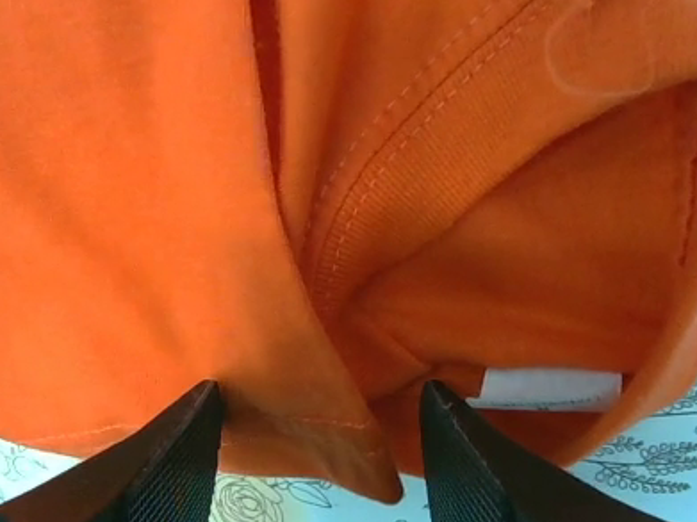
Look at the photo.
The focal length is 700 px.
Which side of centre would the small white label at (x=528, y=389) appear on in a copy of this photo wrongly mirrored left-to-right twice, left or right?
[A] right [B] left

A

The small white label at (x=528, y=389) sits toward which compass direction, west or east, if this photo was taken with the camera level and looking south?
[A] east [B] west

B

